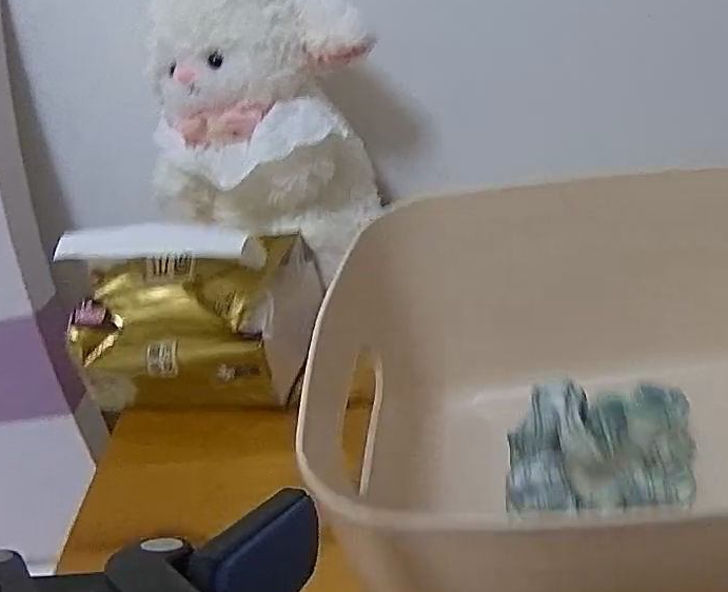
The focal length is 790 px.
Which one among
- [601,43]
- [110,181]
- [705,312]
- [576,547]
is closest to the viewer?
[576,547]

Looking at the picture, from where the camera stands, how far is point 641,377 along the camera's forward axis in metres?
0.38

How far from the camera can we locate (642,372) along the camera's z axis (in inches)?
15.05

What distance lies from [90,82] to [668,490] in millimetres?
522

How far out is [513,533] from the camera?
7.33 inches

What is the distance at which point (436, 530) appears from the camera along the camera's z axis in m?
0.19

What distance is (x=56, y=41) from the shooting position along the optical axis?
0.58 meters

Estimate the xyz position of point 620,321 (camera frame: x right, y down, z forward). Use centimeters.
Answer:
(12.5, 1.3, 37.2)

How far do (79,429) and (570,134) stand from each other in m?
0.47

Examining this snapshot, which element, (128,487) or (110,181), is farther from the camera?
(110,181)

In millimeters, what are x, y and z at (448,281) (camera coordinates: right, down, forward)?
(40, -7, 371)

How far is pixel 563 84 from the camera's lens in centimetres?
56.2

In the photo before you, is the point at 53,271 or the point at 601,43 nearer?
the point at 601,43

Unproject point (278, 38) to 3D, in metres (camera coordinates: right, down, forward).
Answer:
(-0.058, -0.159, 0.474)

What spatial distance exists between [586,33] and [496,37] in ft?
0.22

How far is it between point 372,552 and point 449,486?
15.3 centimetres

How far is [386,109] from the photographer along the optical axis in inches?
23.14

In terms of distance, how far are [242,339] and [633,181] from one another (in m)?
0.22

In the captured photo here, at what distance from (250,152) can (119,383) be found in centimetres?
15.7

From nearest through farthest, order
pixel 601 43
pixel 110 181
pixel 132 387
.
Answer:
pixel 132 387
pixel 601 43
pixel 110 181

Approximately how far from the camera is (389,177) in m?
0.62

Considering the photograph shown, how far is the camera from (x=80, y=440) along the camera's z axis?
2.076ft

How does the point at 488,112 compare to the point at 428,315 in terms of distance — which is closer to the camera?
the point at 428,315
